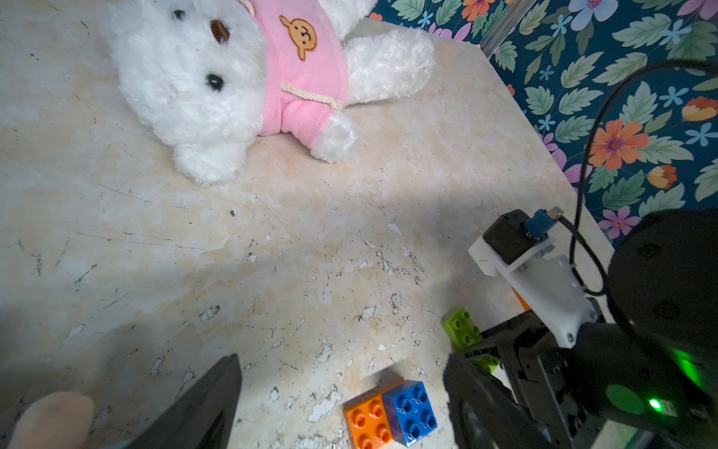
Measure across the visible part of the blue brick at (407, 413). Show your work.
Real span: about 3.5 cm
Edges: (388, 420), (431, 406)
Span in the image = sqrt((431 - 388)^2 + (420 - 406)^2) = 45 px
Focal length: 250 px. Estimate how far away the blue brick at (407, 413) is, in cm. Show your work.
Depth = focal length * real span / span in the image = 250 * 3.5 / 45 = 19.4 cm
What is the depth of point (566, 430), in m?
0.149
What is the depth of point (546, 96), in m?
0.603
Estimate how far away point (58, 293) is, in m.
0.173
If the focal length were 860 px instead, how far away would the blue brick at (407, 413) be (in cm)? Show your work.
Depth = focal length * real span / span in the image = 860 * 3.5 / 45 = 66.9 cm
